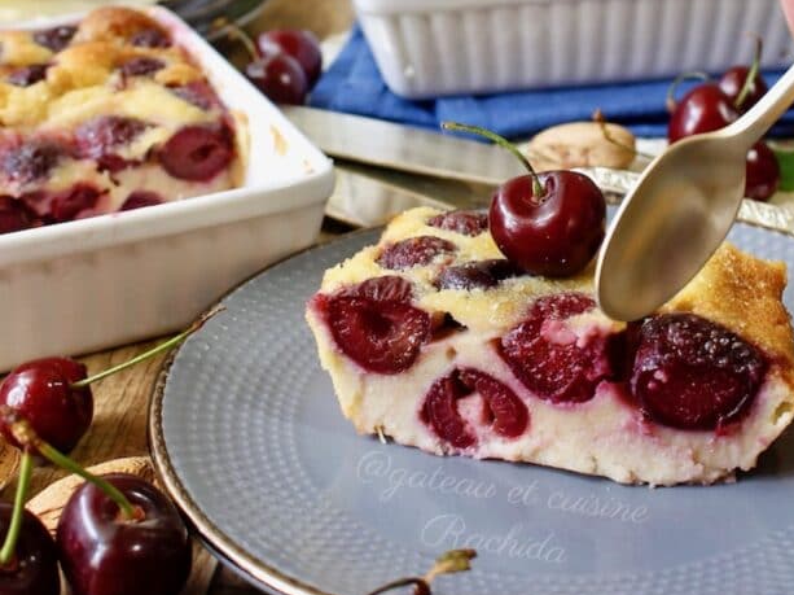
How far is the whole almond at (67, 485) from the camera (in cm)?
57.4
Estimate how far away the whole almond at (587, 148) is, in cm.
74.1
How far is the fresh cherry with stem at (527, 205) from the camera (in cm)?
59.6
